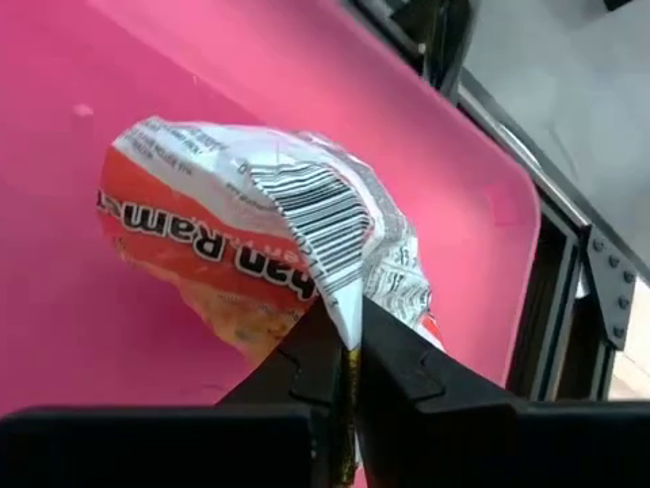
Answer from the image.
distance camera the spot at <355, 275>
86 mm
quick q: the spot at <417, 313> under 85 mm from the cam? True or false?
false
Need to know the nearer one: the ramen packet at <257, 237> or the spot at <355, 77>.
the ramen packet at <257, 237>
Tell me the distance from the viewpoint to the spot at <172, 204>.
96 mm
